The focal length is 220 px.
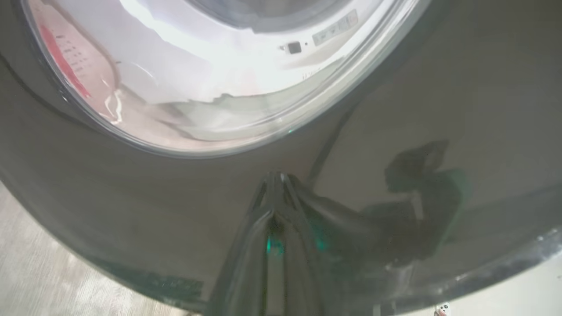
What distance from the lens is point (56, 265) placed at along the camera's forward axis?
0.421 meters

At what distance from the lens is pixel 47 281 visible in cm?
40.1

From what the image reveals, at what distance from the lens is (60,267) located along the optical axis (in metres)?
0.428

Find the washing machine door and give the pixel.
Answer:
[132, 197]
